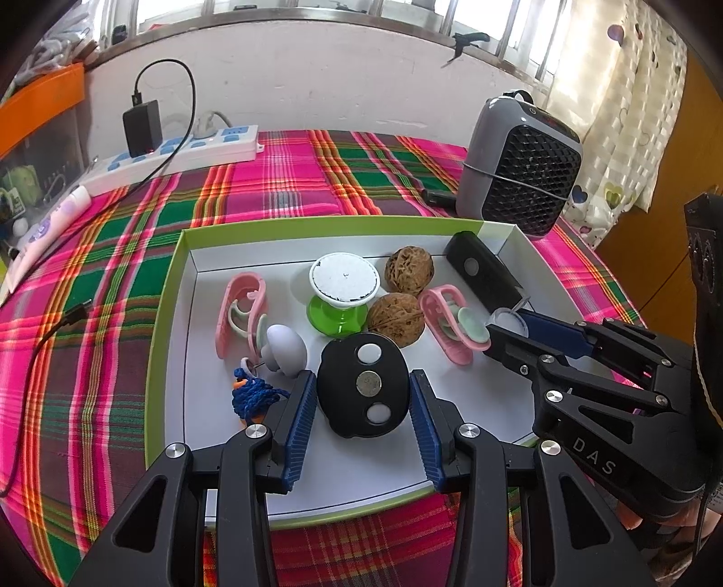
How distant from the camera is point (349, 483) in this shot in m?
0.103

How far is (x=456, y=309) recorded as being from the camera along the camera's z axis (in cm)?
14.7

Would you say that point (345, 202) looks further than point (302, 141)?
No

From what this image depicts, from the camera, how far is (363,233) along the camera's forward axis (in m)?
0.168

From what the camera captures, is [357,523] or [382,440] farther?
[382,440]

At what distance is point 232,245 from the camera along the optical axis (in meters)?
0.150

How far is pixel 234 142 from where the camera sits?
0.248 metres

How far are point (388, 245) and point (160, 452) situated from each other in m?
0.172

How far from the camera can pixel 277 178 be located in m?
0.248

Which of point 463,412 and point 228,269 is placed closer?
point 463,412

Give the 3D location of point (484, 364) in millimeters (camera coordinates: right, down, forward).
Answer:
(73, 34, 151)

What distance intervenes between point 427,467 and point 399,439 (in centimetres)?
4.0

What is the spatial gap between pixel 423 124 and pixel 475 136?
0.345 m

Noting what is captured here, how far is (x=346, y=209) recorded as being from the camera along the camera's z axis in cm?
22.3

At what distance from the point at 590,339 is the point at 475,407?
0.080 m

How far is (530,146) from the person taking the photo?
0.165 m

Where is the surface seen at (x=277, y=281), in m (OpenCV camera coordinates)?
(-0.051, -0.015, 0.163)
